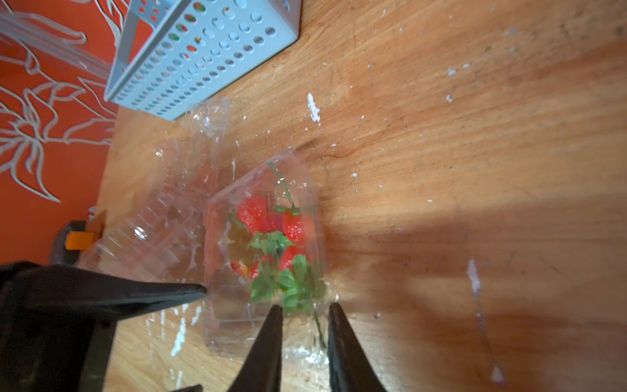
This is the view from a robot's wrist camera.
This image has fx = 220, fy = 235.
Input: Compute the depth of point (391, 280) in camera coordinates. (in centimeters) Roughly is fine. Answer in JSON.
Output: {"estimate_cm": 11}
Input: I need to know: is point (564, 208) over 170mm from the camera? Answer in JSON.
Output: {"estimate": false}
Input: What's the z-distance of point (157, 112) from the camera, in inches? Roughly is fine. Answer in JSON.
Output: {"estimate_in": 13}
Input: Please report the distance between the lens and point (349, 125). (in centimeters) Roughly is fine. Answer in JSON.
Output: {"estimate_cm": 15}
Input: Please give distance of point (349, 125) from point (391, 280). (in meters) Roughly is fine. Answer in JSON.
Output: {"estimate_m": 0.09}
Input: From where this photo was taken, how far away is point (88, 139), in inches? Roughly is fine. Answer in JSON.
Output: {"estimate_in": 25}
